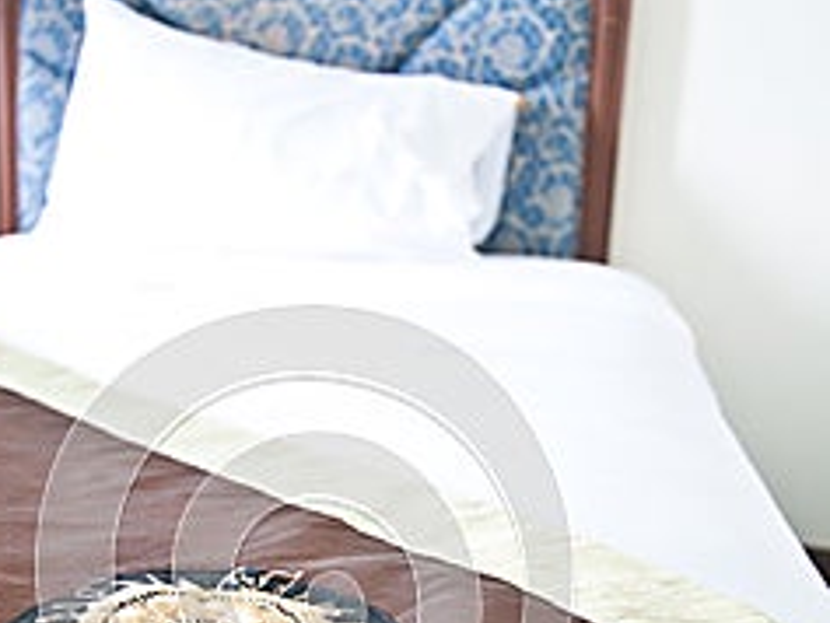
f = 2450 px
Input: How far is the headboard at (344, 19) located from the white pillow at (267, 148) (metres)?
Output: 0.36 m
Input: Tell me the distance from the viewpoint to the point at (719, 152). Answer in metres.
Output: 4.04 m
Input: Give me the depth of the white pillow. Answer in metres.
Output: 3.85 m
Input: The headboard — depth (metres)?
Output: 4.07 m
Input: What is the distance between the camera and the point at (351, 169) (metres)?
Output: 3.82 m
